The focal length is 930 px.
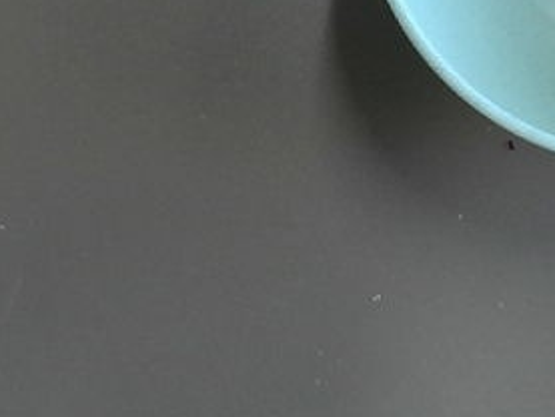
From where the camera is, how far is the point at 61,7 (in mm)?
278

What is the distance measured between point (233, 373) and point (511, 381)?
0.081 meters

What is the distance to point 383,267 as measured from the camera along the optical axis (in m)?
0.266

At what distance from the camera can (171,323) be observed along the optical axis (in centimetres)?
27.5

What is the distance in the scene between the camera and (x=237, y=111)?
271 mm

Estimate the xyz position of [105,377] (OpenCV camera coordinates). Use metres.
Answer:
(-0.050, 0.049, 0.278)

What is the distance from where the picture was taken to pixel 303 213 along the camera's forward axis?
0.882 ft

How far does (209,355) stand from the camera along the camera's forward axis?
0.273 metres

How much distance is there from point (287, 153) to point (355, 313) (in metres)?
0.050

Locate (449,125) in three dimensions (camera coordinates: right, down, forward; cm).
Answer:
(4.9, -2.4, 26.2)

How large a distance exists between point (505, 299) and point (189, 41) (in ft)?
0.386

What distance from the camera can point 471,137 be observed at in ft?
0.858

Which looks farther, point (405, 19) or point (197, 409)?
point (197, 409)

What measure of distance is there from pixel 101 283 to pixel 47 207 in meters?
0.027

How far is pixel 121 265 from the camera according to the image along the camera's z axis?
27.7 centimetres

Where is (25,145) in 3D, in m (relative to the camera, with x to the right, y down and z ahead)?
(-0.072, -0.018, 0.280)

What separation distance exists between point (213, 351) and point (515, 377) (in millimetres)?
88

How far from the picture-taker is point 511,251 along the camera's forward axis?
0.260 metres

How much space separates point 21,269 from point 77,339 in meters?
0.026
